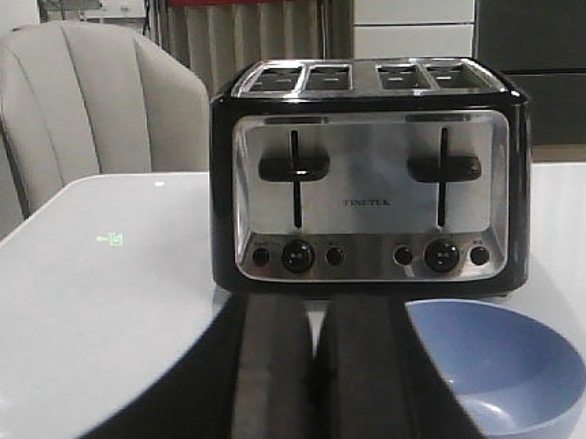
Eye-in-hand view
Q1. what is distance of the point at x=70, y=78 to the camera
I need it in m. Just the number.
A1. 1.60

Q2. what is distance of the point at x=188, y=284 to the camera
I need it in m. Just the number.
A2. 0.61

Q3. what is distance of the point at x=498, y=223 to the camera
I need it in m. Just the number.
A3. 0.52

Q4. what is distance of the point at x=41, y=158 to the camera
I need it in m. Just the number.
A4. 1.51

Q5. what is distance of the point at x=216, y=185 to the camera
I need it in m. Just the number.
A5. 0.53

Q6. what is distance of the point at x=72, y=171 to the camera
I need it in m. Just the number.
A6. 1.59

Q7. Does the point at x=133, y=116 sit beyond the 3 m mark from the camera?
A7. No.

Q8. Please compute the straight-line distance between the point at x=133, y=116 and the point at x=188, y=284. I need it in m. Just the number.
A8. 1.16

